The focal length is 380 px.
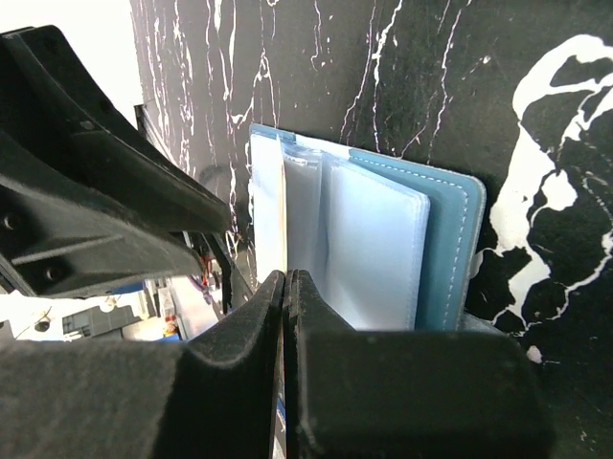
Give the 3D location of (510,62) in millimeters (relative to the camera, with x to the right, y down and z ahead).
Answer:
(47, -39, 86)

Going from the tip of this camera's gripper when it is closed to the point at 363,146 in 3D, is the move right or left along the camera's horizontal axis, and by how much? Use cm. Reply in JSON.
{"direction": "right", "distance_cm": 2.9}

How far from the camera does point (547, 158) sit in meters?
0.084

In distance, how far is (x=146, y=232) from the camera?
6.04 inches

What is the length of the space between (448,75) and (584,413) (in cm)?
9.1

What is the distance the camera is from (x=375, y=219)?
11.9 centimetres

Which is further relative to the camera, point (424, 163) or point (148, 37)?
point (148, 37)

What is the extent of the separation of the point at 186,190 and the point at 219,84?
0.115 m

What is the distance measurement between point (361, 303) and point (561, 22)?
9.6 cm

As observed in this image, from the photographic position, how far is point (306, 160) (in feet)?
0.502

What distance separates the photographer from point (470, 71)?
0.095m

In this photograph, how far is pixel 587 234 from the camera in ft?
0.262

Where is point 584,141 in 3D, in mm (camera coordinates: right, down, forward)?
(57, -19, 76)

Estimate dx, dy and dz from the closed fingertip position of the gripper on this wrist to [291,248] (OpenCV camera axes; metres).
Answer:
(0.002, -0.010, 0.008)

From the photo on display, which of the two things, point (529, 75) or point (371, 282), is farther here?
point (371, 282)

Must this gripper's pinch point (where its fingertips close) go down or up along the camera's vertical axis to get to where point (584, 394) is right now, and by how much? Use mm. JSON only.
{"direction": "down", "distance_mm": 21}

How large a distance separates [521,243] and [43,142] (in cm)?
18.8

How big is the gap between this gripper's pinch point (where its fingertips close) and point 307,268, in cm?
1.8

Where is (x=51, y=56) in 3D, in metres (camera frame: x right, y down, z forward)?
(-0.113, -0.078, 0.164)

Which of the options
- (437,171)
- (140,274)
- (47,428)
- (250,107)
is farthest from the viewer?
(250,107)

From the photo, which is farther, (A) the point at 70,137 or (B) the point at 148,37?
(B) the point at 148,37

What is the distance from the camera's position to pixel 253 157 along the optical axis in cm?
21.7

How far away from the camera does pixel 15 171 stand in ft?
0.447

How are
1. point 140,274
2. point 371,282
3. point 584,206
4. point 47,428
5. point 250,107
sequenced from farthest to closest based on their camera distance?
point 250,107
point 140,274
point 371,282
point 584,206
point 47,428

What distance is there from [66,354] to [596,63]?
97 mm

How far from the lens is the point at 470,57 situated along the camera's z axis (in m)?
0.094
